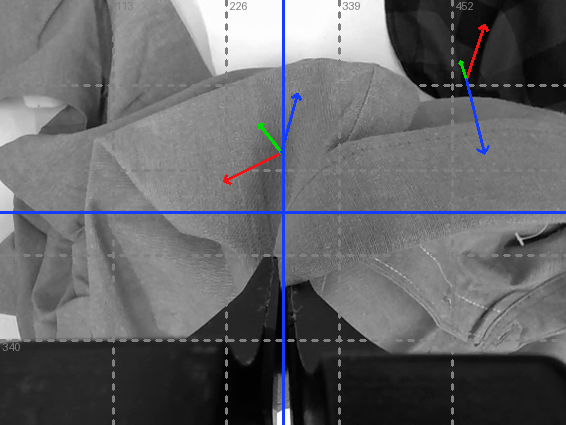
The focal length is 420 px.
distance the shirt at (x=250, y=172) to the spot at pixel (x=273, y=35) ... 17.4 centimetres
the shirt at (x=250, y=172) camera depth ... 18.1 centimetres
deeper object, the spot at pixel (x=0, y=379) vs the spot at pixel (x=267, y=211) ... the spot at pixel (x=267, y=211)
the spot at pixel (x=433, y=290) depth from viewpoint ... 21.3 centimetres
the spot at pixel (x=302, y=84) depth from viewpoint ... 18.1 centimetres
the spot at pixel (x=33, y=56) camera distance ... 26.5 centimetres
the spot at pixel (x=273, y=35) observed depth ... 31.3 centimetres
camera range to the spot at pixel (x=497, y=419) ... 3.0 centimetres
